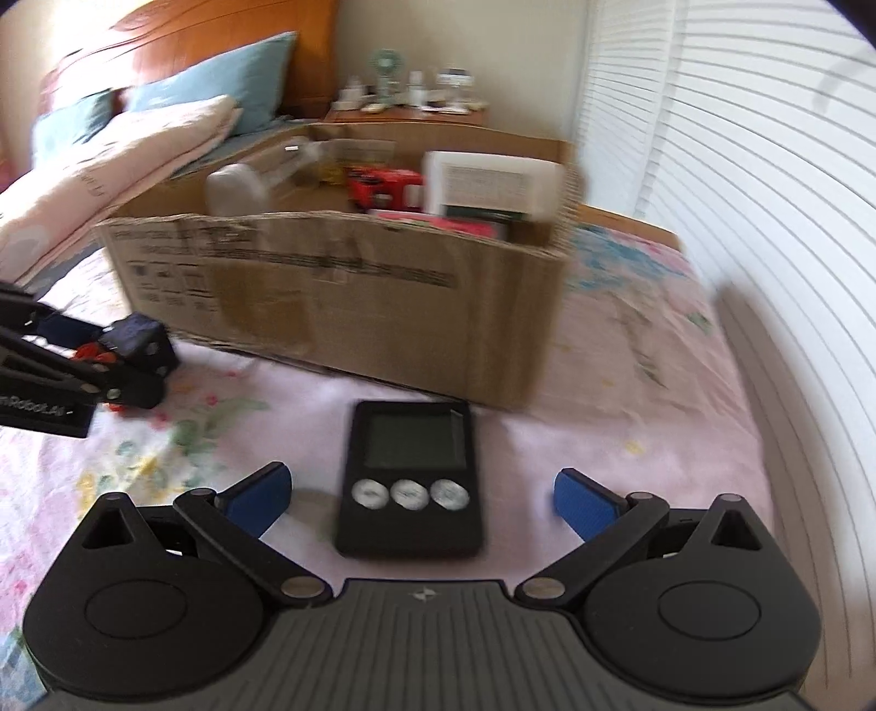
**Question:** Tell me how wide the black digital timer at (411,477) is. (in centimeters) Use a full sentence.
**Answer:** For the black digital timer at (411,477), the width is 4.9 centimeters.

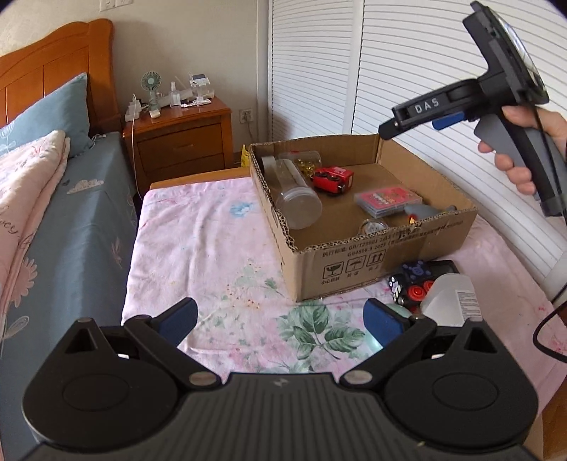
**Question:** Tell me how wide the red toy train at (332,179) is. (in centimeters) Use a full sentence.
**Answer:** For the red toy train at (332,179), the width is 6.1 centimeters.

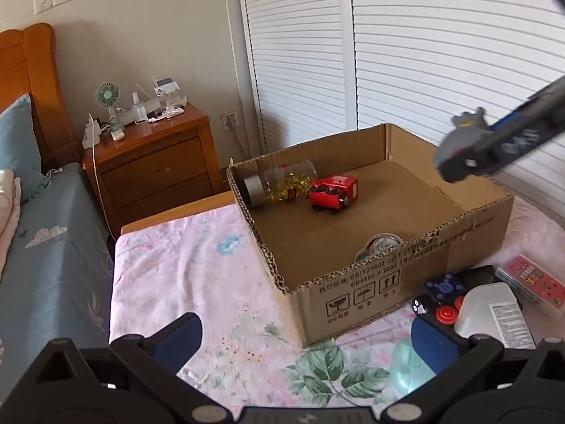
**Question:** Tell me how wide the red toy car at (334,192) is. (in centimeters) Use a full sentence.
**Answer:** For the red toy car at (334,192), the width is 6.5 centimeters.

